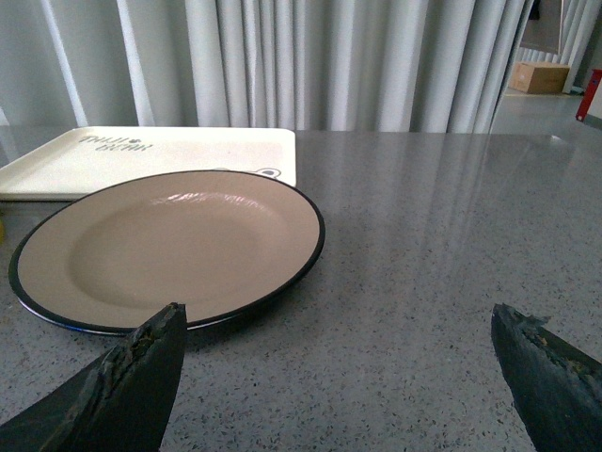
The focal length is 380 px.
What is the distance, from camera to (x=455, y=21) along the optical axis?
61.9 cm

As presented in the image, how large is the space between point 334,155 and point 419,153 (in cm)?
14.3

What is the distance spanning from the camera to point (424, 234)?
39.0 centimetres

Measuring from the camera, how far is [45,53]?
2.263 feet

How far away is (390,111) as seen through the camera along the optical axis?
2.353 ft

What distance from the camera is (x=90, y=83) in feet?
2.193

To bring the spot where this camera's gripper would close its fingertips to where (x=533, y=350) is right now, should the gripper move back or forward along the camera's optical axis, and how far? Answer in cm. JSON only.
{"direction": "back", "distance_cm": 1.7}

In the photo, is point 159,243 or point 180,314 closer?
point 180,314

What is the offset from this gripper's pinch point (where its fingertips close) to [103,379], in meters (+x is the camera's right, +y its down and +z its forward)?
(-0.045, 0.005, -0.031)

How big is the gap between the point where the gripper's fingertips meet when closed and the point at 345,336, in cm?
17.4

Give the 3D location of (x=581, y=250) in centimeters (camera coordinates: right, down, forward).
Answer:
(27.8, 2.0, 36.7)

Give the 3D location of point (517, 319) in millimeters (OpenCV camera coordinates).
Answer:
(52, 22, 90)

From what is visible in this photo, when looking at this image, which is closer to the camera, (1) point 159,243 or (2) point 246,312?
(2) point 246,312

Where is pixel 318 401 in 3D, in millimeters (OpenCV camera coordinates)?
(10, 101, 220)

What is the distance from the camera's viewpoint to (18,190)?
453 mm

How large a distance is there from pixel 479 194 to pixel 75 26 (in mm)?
690

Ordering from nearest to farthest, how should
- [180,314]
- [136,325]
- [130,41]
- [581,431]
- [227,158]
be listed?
1. [581,431]
2. [180,314]
3. [136,325]
4. [227,158]
5. [130,41]

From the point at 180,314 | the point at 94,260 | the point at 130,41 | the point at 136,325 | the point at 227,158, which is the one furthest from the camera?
the point at 130,41

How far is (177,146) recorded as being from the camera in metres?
0.603

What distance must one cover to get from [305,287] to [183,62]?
1.831ft

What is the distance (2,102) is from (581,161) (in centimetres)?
99.4

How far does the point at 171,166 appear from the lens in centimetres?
53.6

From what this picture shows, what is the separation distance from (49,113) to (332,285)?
2.385 ft

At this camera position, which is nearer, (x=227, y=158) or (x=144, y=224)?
(x=144, y=224)

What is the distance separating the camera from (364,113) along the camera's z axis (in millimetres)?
733

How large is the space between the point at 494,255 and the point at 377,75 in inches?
18.47

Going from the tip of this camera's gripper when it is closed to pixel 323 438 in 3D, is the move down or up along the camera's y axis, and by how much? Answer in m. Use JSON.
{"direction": "down", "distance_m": 0.089}
